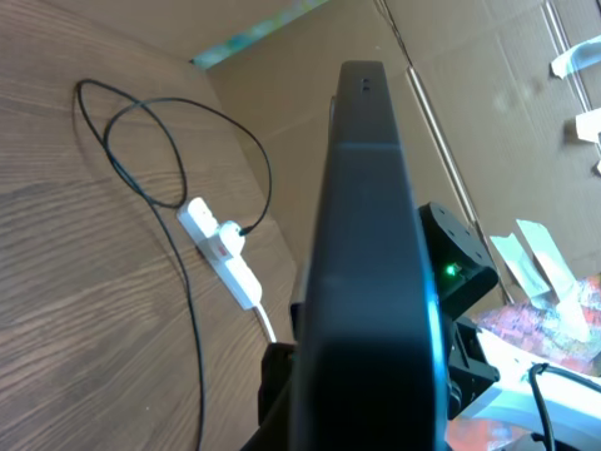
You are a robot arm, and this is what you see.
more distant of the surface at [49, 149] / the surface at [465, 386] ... the surface at [49, 149]
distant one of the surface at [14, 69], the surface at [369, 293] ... the surface at [14, 69]
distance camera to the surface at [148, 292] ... 0.517 metres
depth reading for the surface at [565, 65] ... 0.814 metres
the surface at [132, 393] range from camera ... 0.433 metres
